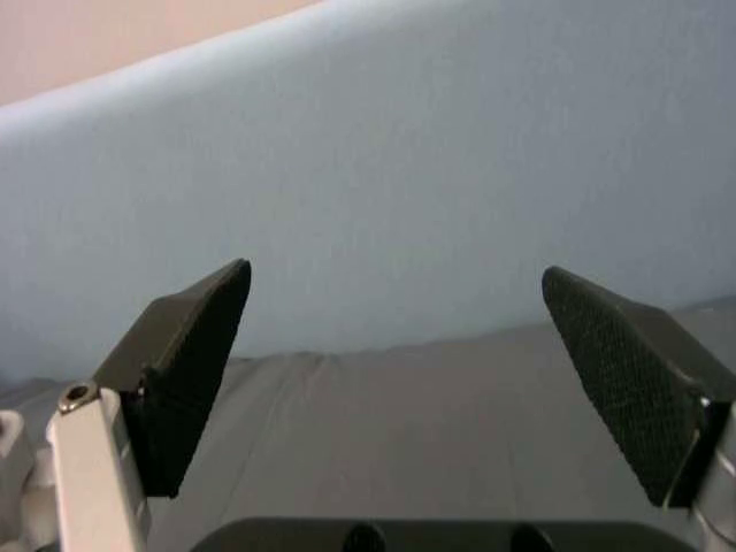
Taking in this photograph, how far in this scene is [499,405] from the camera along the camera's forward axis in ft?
1.324

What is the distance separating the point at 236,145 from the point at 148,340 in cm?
44.9

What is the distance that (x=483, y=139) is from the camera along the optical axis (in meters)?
0.452

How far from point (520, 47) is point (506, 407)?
297 millimetres

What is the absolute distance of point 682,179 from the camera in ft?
1.440

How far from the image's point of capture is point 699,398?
0.072m

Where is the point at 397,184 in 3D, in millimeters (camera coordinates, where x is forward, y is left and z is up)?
(484, -43, 91)

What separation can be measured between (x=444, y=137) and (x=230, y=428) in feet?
1.245

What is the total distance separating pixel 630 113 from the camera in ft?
1.383

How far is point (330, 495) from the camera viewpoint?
14.28 inches

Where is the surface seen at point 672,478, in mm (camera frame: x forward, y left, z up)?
(79, -65, -32)

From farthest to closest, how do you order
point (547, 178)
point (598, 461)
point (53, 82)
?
point (53, 82), point (547, 178), point (598, 461)

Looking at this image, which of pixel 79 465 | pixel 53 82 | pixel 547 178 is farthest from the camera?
pixel 53 82

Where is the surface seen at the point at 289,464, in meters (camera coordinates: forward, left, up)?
(0.406, 0.081, -0.151)

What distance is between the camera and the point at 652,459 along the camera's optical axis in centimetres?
8.4

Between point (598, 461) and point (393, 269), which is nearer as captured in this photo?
point (598, 461)

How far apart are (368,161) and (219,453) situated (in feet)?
1.058

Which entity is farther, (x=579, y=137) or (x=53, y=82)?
(x=53, y=82)

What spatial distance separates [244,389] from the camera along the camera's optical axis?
1.741 ft

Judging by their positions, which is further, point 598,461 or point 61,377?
point 61,377

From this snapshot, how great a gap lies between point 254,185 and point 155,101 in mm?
150

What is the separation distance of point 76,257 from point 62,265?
0.033 meters

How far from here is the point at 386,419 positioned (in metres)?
0.427
